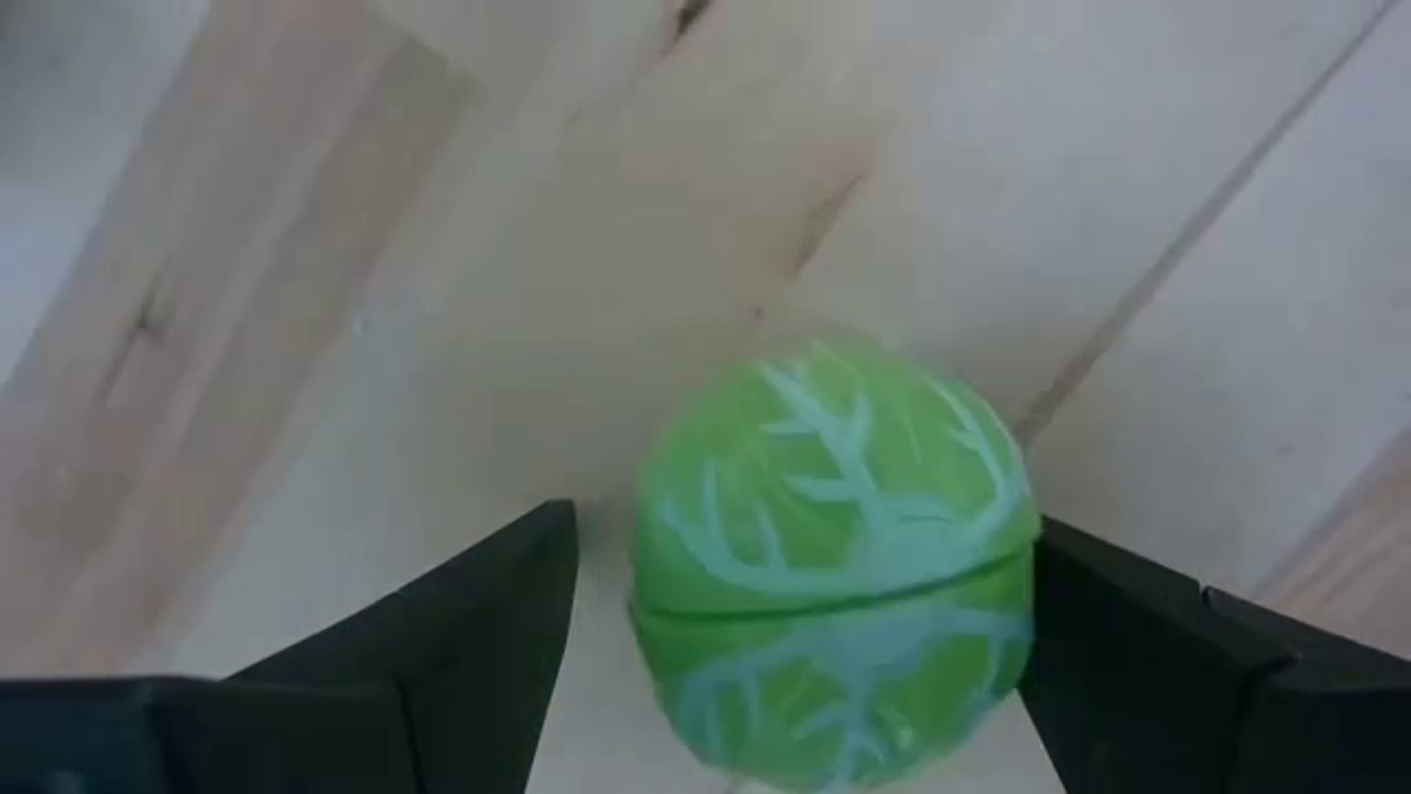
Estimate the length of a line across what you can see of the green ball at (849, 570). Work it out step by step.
True span ≈ 4.6 cm
Edges: (633, 557), (1031, 581)
Span in pixels = sqrt((1031 - 633)^2 + (581 - 557)^2) = 399 px
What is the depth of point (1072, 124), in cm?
9.9
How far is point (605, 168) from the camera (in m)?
0.101
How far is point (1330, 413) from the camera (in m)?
0.104
